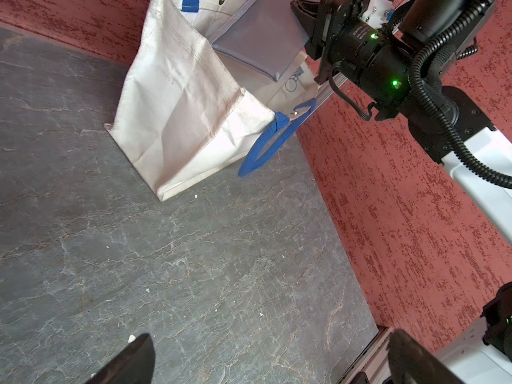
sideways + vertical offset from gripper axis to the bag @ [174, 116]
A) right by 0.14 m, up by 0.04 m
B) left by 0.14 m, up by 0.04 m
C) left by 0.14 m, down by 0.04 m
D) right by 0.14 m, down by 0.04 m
B) left by 0.14 m, up by 0.04 m
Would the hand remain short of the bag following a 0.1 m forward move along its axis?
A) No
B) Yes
B) Yes
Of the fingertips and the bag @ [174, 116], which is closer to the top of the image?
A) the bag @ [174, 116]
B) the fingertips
A) the bag @ [174, 116]
